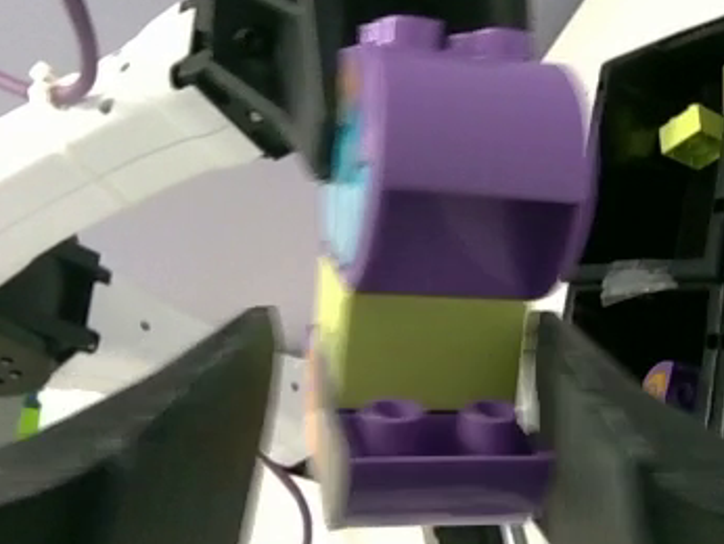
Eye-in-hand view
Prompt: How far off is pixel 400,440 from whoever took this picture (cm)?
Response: 12.3 cm

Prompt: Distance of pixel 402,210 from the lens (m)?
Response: 0.113 m

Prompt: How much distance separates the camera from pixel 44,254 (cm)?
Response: 47.0 cm

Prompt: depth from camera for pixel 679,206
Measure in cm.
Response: 50.3 cm

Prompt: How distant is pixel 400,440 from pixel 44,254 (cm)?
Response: 39.3 cm

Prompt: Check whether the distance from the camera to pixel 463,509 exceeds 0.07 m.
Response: yes

